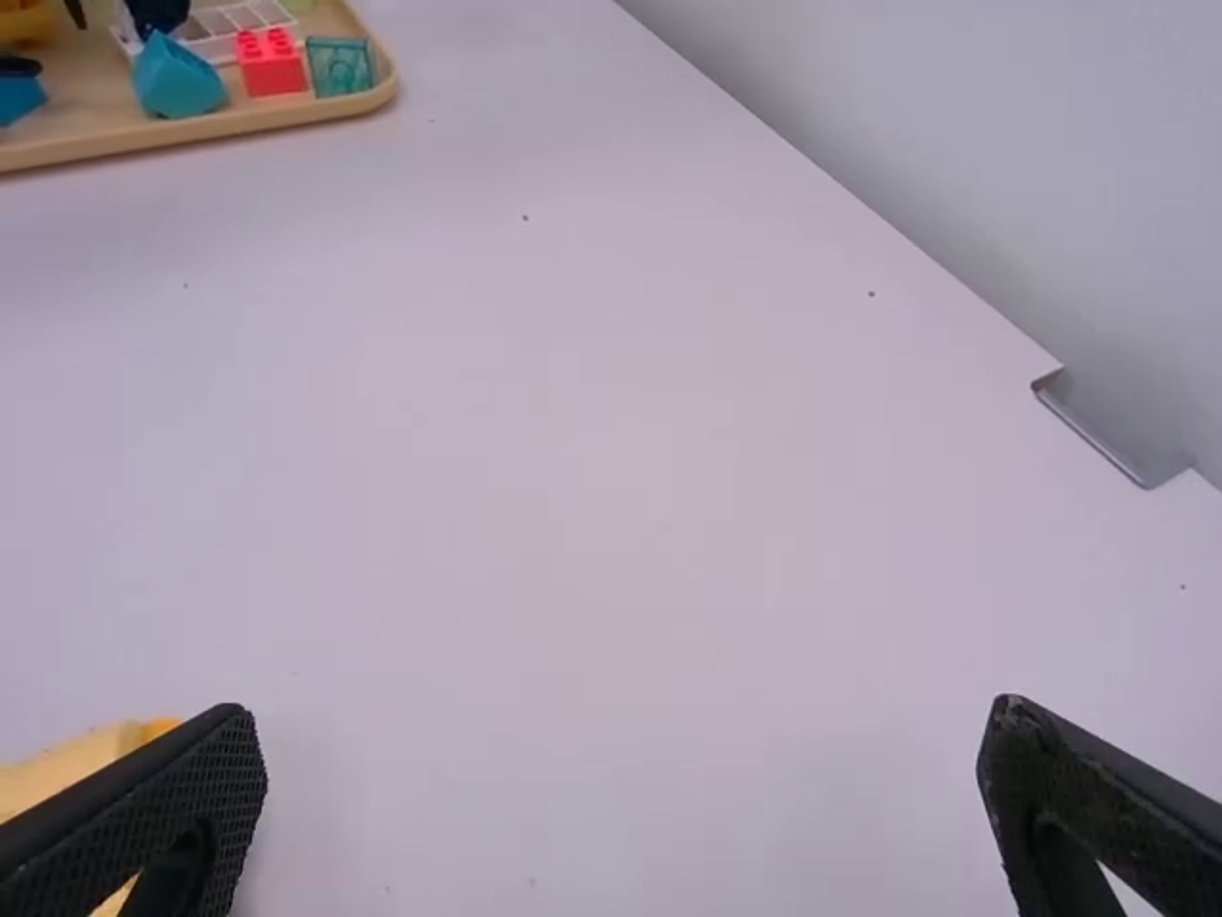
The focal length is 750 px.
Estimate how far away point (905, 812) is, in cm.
21.5
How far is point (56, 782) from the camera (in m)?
0.171
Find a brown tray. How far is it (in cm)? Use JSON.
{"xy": [90, 119], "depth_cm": 38.9}
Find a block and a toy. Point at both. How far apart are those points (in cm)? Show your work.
Block: at (176, 85), depth ≈ 38.2 cm
Toy: at (340, 62), depth ≈ 41.0 cm
Gap in the image plane ≈ 7.9 cm
Depth gap = 41.0 − 38.2 = 2.8 cm
Distance = √(gap in the image plane² + depth gap²) = √(7.9² + 2.8²) = 8.4 cm
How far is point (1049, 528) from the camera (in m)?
0.286
